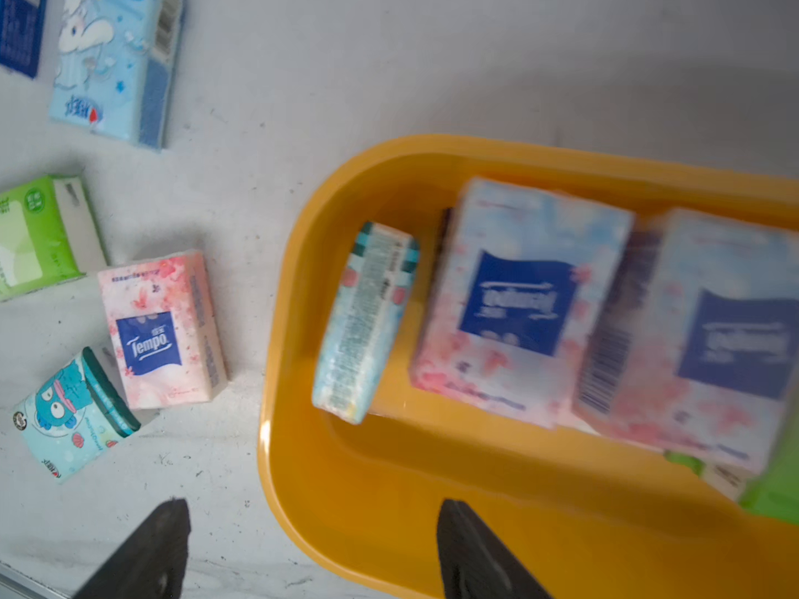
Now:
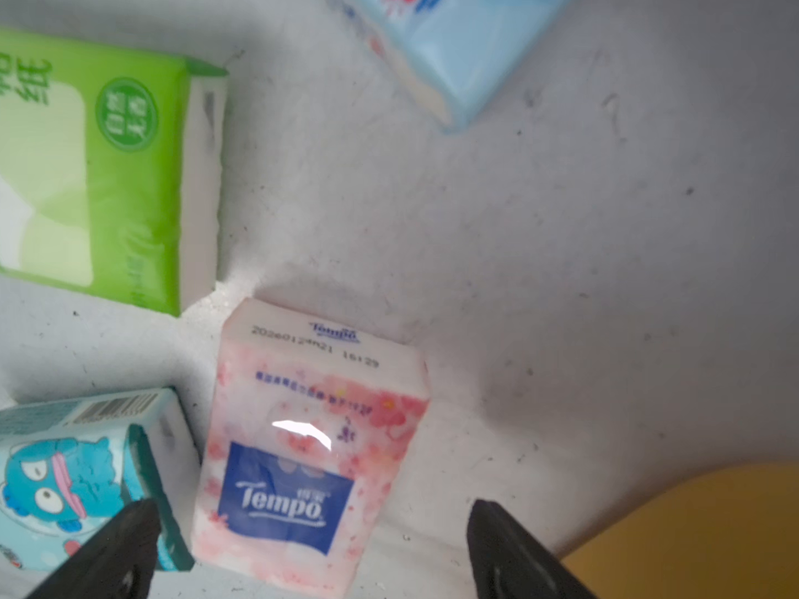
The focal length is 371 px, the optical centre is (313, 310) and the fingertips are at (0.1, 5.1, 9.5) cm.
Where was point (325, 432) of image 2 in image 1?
[147, 292]
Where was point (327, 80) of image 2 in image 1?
[117, 161]
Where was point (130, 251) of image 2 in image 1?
[50, 251]
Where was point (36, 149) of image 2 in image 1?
[10, 228]
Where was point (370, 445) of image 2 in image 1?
[167, 288]
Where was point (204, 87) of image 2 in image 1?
[63, 181]
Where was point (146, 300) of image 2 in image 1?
[64, 271]
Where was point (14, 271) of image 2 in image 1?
[15, 286]
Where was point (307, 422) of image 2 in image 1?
[138, 291]
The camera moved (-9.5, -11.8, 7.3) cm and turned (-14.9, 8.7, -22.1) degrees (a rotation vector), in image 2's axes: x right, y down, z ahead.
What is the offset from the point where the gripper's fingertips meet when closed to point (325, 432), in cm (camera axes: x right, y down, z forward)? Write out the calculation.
Same point in image 1: (147, 292)
Lens distortion: small
Corrected for the turn = (147, 292) rotated by (14.9, -8.7, 22.1) degrees = (102, 103)
Shift in y = 103 - 432 = -329 px
Pixels from centre = 103 - 310 = -207 px
Depth = (focal length * move down - pixels from centre * move ahead) / shift = (371 * (-11.8) - (-207) * 7.3) / (-329) = (-4377.8 - (-1511.1)) / (-329) = -2866.7 / (-329) = 8.7 cm
Right of the camera ≈ 0.3 cm
Down from the camera ≈ 2.7 cm
Offset = (right, down, depth) - fingertips = (0.3, 2.7, 8.7) - (0.1, 5.1, 9.5) = (0.2, -2.4, -0.8) cm
Is that point where the fingertips would close? no
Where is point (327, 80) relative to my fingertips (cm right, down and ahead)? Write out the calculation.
Same point in image 1: (117, 161)
Lens distortion: small
Corrected for the turn = (117, 161) rotated by (14.9, -8.7, 22.1) degrees = (107, -90)
Shift in x = 107 - 327 = -220 px
Pixels from centre = 107 - 313 = -206 px
Depth = (focal length * move right - pixels from centre * move ahead) / shift = (371 * (-9.5) - (-206) * 7.3) / (-220) = (-3524.5 - (-1503.8)) / (-220) = -2020.7 / (-220) = 9.2 cm
Right of the camera ≈ 0.4 cm
Down from the camera ≈ -5.3 cm
Offset = (right, down, depth) - fingertips = (0.4, -5.3, 9.2) - (0.1, 5.1, 9.5) = (0.3, -10.4, -0.3) cm
Is that point where the fingertips would close? no
